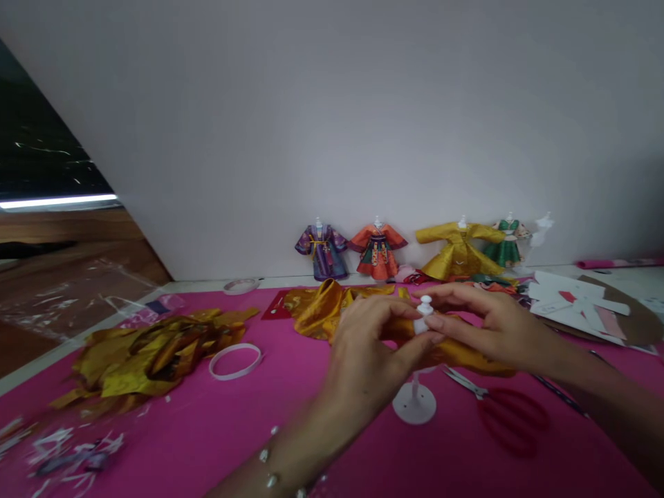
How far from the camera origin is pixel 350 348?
157 mm

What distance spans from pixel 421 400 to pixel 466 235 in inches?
19.11

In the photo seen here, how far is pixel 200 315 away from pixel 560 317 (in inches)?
32.68

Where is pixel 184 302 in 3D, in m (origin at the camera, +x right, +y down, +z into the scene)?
(-0.370, 0.187, 0.656)

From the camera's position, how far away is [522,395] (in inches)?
9.99

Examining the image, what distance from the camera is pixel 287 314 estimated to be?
0.554 meters

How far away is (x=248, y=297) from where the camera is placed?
66.1cm

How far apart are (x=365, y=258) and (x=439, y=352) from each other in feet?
1.653

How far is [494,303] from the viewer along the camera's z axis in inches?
5.96

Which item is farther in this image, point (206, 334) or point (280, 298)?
point (280, 298)

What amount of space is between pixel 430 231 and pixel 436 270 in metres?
0.152

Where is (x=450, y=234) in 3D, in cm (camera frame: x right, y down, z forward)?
(32.9, -5.2, 55.0)

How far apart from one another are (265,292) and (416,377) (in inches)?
20.36

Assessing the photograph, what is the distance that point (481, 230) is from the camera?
0.543 m

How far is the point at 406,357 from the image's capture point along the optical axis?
160 mm

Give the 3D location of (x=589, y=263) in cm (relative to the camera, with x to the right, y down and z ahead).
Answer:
(87.4, 6.3, 56.4)

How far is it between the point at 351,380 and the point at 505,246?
66.1 cm

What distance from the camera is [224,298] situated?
66.8 cm

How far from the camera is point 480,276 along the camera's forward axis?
1.681 feet
